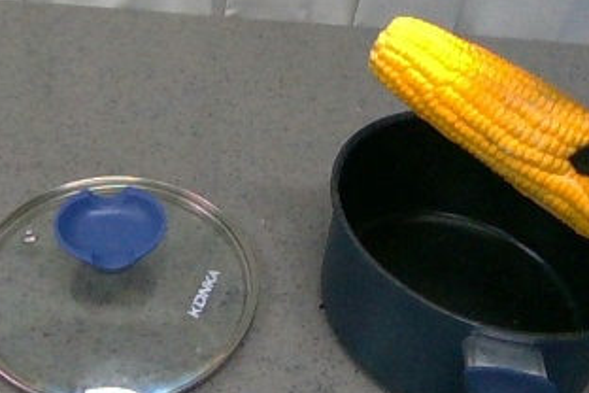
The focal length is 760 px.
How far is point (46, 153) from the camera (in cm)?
54.2
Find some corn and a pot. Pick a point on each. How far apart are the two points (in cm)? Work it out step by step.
Corn: pixel (506, 116), depth ≈ 35.2 cm
Pot: pixel (461, 291), depth ≈ 44.9 cm
Offset across the image ≈ 10.8 cm
Depth offset = 44.9 − 35.2 = 9.7 cm
Straight-line distance = √(offset across the image² + depth offset²) = √(10.8² + 9.7²) = 14.5 cm
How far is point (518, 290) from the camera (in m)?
0.451
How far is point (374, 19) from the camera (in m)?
0.728
